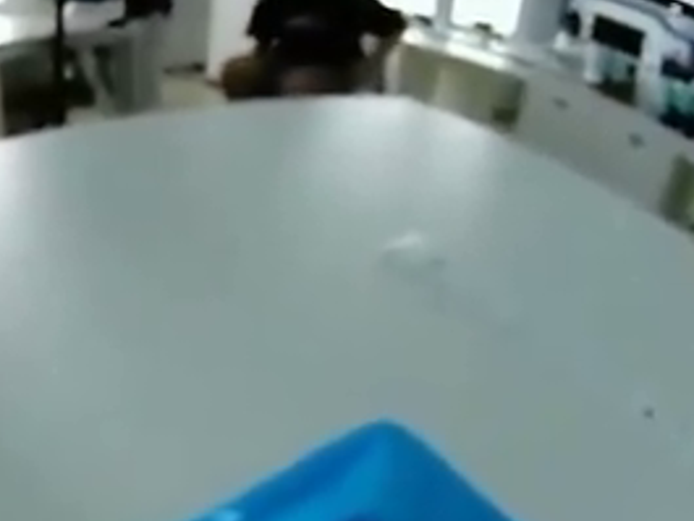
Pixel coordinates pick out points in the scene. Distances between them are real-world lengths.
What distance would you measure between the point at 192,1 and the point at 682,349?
4.233 m

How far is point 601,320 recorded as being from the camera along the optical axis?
43.8 cm

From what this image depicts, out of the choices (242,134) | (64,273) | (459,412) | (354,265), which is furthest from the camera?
(242,134)

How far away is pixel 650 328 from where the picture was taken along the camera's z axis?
0.453 m

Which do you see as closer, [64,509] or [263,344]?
[64,509]

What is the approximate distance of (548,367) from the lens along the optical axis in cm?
35.9

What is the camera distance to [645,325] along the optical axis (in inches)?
17.87

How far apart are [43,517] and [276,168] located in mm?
452

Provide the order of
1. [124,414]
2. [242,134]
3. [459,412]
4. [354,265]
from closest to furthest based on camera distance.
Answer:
[124,414] < [459,412] < [354,265] < [242,134]

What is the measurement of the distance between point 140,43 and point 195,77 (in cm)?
224.4

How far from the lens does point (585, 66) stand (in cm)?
461.2

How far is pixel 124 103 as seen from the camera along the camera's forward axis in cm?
211.0

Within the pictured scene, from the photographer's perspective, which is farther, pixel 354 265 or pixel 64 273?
pixel 354 265

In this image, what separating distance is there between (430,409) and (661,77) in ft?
16.842

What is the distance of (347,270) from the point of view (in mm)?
414

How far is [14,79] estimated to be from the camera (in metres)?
2.228

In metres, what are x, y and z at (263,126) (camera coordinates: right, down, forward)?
(-0.106, -0.181, 0.725)

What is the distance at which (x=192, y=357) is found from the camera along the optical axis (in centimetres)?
29.6

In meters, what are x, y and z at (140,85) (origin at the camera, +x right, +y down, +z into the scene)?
(-0.819, -0.766, 2.136)

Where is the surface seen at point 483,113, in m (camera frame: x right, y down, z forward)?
(0.894, -0.974, 3.478)

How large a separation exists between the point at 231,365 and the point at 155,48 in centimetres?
225.2

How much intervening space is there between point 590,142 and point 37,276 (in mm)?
2408

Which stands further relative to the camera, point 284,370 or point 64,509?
point 284,370
